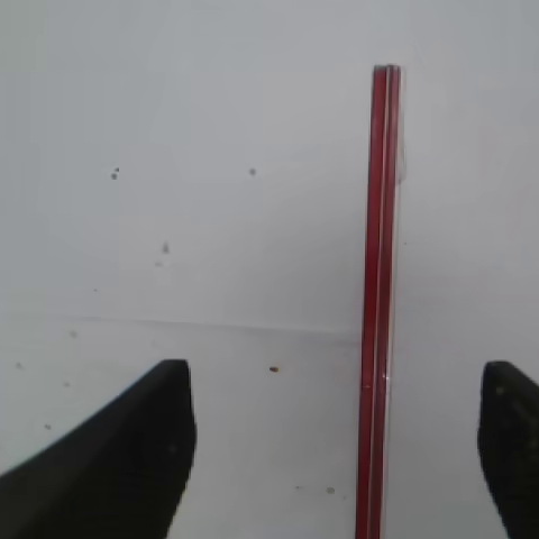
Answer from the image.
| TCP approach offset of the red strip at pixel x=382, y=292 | 10 cm. |
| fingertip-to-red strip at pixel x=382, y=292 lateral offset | Right by 2 cm. |
